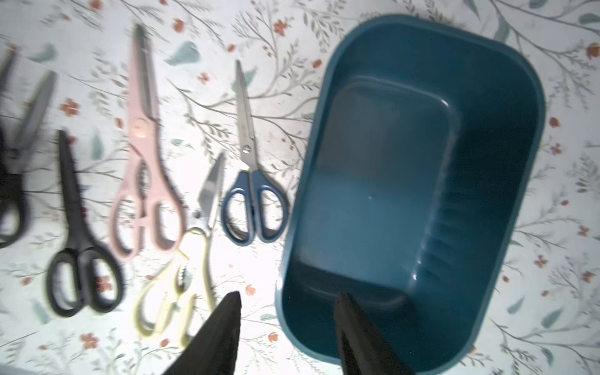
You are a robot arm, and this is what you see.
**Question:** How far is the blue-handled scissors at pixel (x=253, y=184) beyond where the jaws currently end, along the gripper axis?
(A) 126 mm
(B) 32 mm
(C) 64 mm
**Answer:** A

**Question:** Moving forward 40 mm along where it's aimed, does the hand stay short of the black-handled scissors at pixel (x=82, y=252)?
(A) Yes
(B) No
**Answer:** A

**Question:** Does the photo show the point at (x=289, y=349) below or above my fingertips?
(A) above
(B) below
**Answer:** B

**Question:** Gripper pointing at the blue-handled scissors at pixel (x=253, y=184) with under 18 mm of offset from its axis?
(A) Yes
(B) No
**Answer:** B

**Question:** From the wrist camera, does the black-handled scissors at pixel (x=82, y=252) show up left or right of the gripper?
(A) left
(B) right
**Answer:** A

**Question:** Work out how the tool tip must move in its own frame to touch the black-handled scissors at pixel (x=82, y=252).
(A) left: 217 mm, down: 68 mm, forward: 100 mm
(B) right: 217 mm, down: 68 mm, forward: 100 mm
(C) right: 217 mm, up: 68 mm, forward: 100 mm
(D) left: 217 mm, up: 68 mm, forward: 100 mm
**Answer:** A

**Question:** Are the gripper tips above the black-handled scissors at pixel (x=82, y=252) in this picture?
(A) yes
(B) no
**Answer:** B

